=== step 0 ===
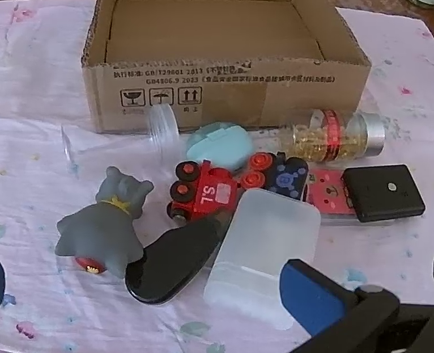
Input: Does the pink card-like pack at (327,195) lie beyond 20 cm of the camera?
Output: Yes.
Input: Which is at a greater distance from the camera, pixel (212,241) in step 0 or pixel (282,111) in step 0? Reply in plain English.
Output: The more distant is pixel (282,111) in step 0.
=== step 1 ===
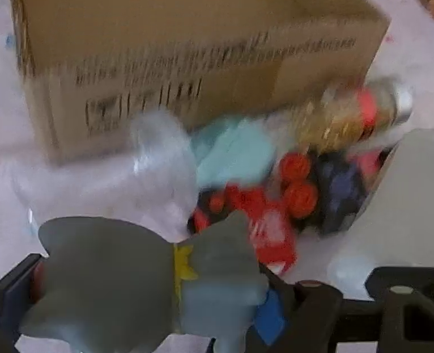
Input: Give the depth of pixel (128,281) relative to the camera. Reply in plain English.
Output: Pixel (128,281) sits about 12.0 cm away.
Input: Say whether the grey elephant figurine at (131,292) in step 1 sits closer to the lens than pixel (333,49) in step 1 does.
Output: Yes.
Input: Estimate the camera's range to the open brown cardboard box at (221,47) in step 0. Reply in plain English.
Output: About 44.8 cm from the camera.
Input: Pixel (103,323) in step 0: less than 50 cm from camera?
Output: Yes.
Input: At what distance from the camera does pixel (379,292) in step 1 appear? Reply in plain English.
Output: 14.6 cm or so.
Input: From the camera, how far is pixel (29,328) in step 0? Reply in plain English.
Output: That's 25.3 cm.
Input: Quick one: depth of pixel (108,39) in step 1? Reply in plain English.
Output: It's about 29.7 cm away.
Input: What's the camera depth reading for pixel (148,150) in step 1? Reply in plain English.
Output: Its depth is about 22.9 cm.
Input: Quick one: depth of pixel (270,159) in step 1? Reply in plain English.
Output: It's roughly 25.7 cm from the lens.
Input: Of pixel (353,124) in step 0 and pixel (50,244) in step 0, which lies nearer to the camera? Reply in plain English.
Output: Pixel (50,244) in step 0 is nearer.
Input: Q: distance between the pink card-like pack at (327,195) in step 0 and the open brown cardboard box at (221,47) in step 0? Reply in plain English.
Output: My estimate is 20.7 cm.
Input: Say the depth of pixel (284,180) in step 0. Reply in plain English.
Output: The depth is 31.4 cm.
